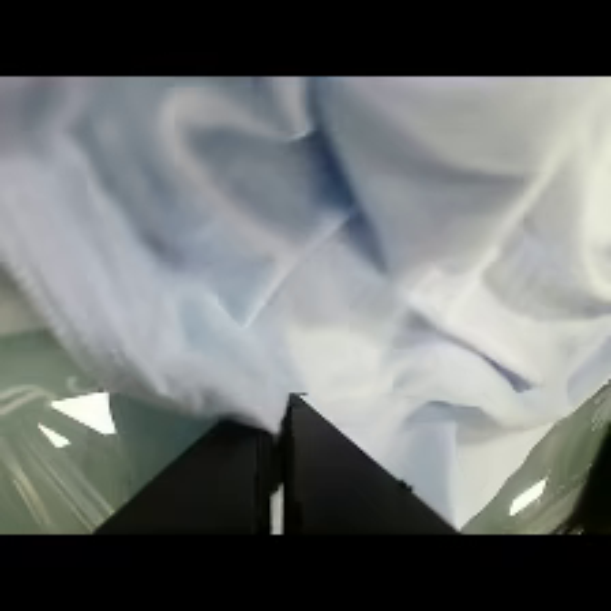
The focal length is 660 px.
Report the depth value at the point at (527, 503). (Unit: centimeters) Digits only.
54
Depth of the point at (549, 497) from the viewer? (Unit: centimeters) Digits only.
59
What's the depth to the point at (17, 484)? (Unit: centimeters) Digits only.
17
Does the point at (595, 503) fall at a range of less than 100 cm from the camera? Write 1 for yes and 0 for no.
1
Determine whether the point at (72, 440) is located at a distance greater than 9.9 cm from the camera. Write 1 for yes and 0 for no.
1
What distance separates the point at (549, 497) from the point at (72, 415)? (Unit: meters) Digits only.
0.52
